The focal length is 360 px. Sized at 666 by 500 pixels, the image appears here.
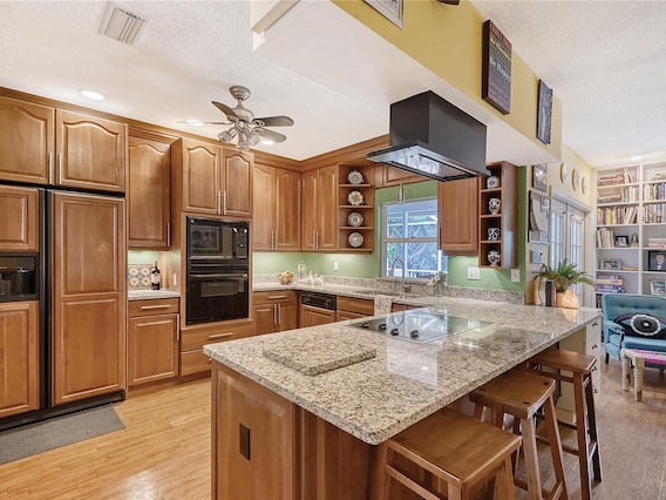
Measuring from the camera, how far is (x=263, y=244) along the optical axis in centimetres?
459

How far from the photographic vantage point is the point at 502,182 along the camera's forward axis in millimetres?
3154

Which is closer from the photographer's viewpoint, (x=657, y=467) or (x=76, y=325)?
(x=657, y=467)

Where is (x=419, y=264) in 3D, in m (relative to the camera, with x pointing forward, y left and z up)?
(4.16, -0.98, -0.17)

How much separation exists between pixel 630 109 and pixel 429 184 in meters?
1.76

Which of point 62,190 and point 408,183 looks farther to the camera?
point 408,183

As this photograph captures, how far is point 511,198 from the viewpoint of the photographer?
10.7ft

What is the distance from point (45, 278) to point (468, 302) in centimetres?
354

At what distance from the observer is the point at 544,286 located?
328 cm

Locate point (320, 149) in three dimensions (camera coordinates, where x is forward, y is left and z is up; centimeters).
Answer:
(442, 15, 122)

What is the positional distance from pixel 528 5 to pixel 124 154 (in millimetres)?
3115

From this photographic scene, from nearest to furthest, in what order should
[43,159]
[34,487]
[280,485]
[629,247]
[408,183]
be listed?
[280,485] < [34,487] < [43,159] < [408,183] < [629,247]

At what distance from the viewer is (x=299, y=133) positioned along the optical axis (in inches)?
149

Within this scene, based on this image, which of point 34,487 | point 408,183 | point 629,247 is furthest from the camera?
point 629,247

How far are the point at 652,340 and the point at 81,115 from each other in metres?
5.67

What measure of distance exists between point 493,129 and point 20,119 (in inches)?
133

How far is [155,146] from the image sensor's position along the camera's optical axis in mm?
3633

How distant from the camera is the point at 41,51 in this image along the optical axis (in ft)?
7.27

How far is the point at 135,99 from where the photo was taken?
116 inches

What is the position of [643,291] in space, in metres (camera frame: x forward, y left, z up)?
(4.92, -4.13, -0.56)

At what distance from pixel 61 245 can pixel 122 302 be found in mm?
648

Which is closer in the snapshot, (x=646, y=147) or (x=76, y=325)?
(x=76, y=325)

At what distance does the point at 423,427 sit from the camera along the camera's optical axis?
4.27 feet
